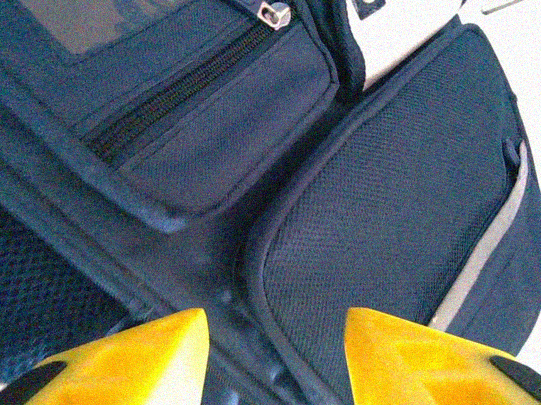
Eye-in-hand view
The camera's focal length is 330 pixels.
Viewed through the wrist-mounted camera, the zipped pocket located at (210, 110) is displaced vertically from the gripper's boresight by 2.0 in up.
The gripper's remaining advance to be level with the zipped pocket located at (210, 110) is 2.1 in.
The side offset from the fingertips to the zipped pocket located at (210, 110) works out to 0.9 in left.
